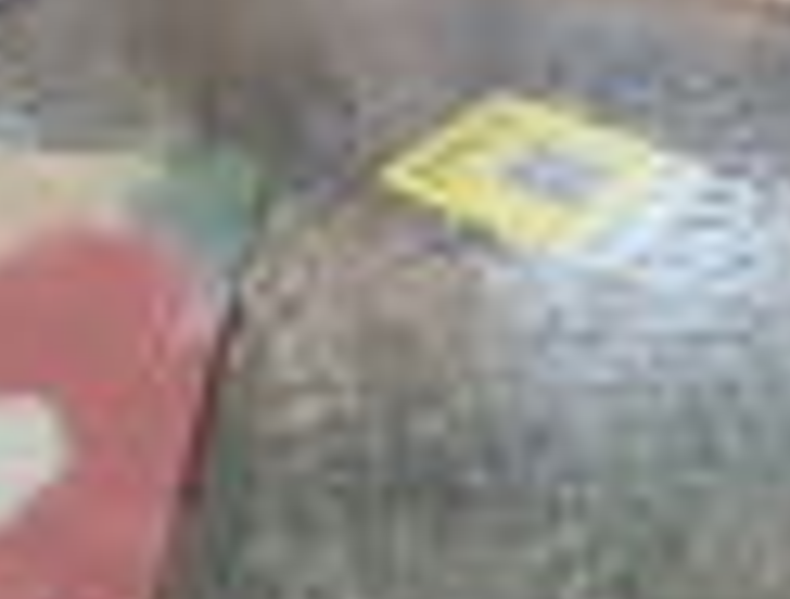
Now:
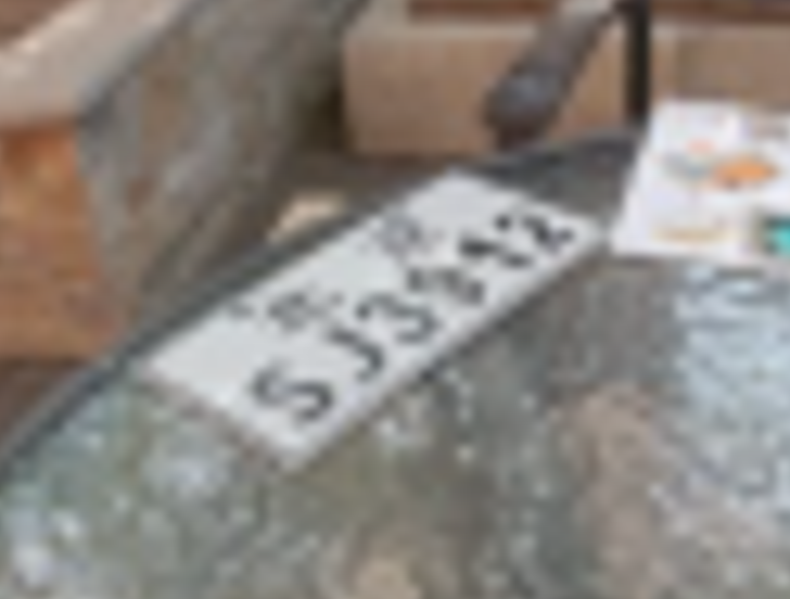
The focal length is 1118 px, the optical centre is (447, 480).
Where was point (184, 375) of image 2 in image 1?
out of view
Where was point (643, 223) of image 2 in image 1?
out of view
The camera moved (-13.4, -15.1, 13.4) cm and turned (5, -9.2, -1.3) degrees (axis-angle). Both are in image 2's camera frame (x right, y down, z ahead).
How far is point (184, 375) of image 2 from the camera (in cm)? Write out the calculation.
Same point in image 1: out of view, so can't triangulate
Depth by eye ~ 39.2 cm
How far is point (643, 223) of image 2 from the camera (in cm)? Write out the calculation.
Same point in image 1: out of view, so can't triangulate
Depth by eye ~ 44.7 cm
